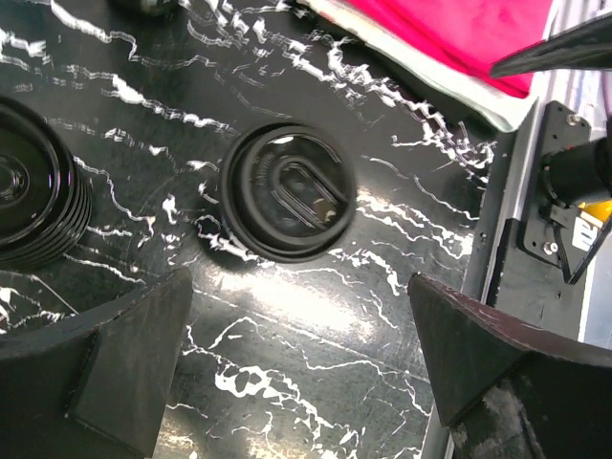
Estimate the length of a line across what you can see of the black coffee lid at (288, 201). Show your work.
Real span ≈ 7.9 cm
Endpoints: (288, 124), (288, 260)
Apparent span = 260 - 124 = 136 px
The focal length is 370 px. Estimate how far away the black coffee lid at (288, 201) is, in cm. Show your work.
Depth = focal length · real span / apparent span = 370 · 7.9 / 136 = 21.5 cm
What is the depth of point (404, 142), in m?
0.383
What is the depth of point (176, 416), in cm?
27.8
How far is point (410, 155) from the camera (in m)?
0.383
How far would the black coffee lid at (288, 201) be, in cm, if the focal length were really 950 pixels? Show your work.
Depth = focal length · real span / apparent span = 950 · 7.9 / 136 = 55.2 cm
